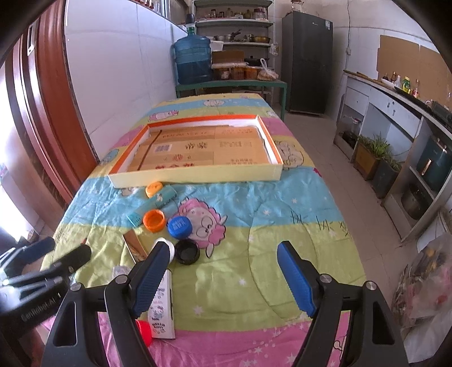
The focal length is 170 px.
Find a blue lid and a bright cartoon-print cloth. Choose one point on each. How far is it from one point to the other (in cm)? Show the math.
Blue lid: at (179, 226), depth ~ 20.5 cm
Bright cartoon-print cloth: at (282, 226), depth ~ 21.3 cm
Gap in the image plane ~ 13.0 cm
Depth gap = 21.3 - 20.5 = 0.8 cm
Distance = sqrt(gap in the image plane**2 + depth gap**2) = sqrt(13.0**2 + 0.8**2) = 13.0 cm
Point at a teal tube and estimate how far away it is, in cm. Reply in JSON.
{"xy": [162, 199], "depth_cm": 24.4}
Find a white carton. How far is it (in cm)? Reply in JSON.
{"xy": [163, 308], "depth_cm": 13.8}
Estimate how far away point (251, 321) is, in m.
0.134
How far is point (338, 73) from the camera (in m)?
1.464
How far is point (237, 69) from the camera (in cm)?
102.0
